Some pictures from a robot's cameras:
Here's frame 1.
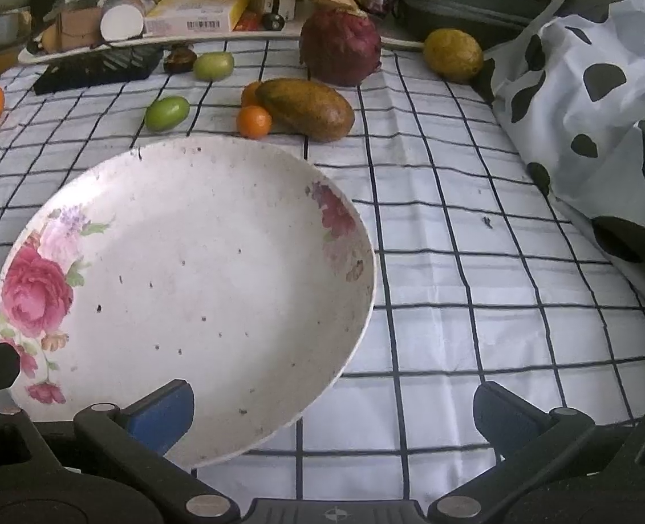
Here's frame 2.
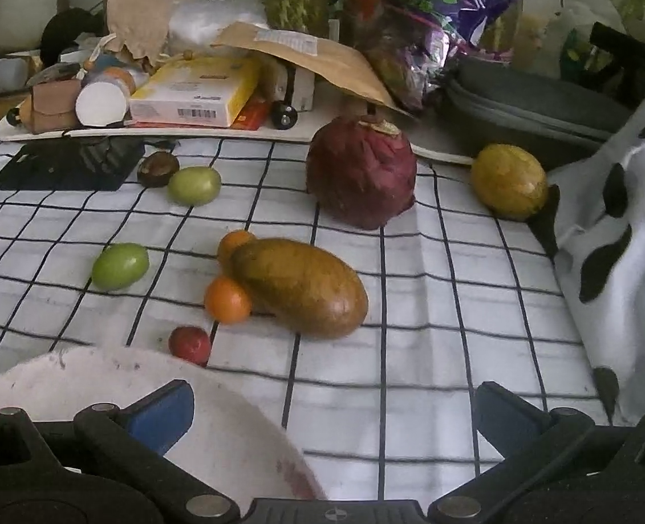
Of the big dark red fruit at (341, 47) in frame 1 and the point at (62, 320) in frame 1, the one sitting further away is the big dark red fruit at (341, 47) in frame 1.
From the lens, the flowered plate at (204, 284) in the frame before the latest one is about 0.223 m away.
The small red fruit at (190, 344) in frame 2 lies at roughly 0.204 m from the camera.
